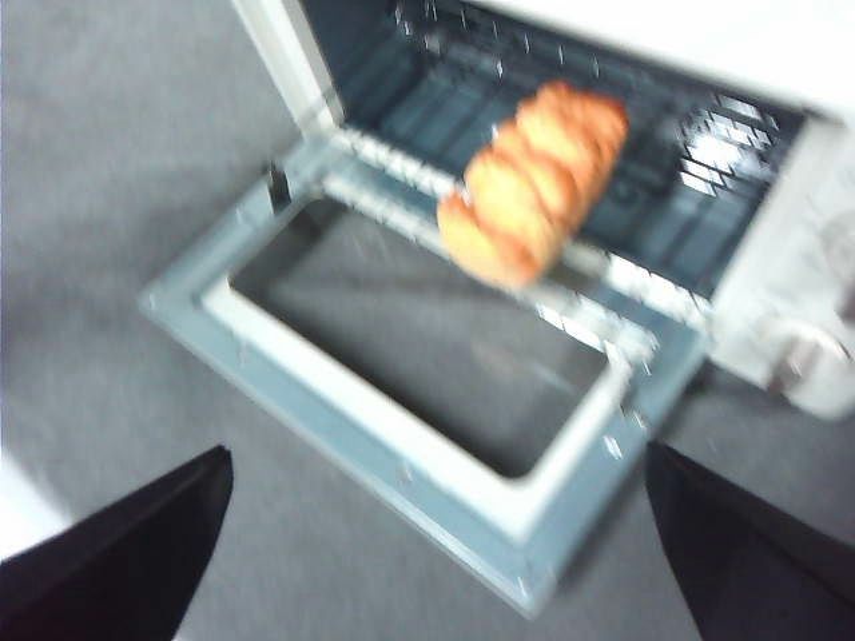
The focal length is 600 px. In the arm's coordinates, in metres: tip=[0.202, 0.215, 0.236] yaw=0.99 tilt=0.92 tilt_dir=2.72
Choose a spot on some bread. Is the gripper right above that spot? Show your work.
Bread: pixel (536, 180)
Where the gripper would land: (519, 581)
Offset right in the image ≈ 0.025 m
Offset up in the image ≈ 0.152 m
Image right, in the arm's axes = (cos(yaw), sin(yaw)) = (cos(0.99), sin(0.99)) = (0.549, 0.836)
Image up, in the arm's axes = (-sin(yaw), cos(yaw)) = (-0.836, 0.549)
Move = offset right * image right + offset up * image up = 0.025 * (0.549, 0.836) + 0.152 * (-0.836, 0.549) = (-0.113, 0.104) m
Goal = tip + move = (0.202, 0.215) + (-0.113, 0.104) = (0.089, 0.319) m
Distance to move = sqrt((-0.113)^2 + 0.104^2) = 0.154 m
Lined up (within 0.02 m)? 0.154 >= 0.02, so no
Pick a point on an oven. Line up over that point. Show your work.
Oven: pixel (494, 413)
Where the gripper would land: (519, 581)
Offset right in the image ≈ -0.012 m
Offset up in the image ≈ 0.094 m
Image right, in the arm's axes = (cos(yaw), sin(yaw)) = (cos(0.99), sin(0.99)) = (0.549, 0.836)
Image up, in the arm's axes = (-sin(yaw), cos(yaw)) = (-0.836, 0.549)
Move = offset right * image right + offset up * image up = -0.012 * (0.549, 0.836) + 0.094 * (-0.836, 0.549) = (-0.085, 0.042) m
Goal = tip + move = (0.202, 0.215) + (-0.085, 0.042) = (0.117, 0.257) m
Distance to move = sqrt((-0.085)^2 + 0.042^2) = 0.095 m
Already lined up (within 0.02 m)? 0.095 >= 0.02, so no
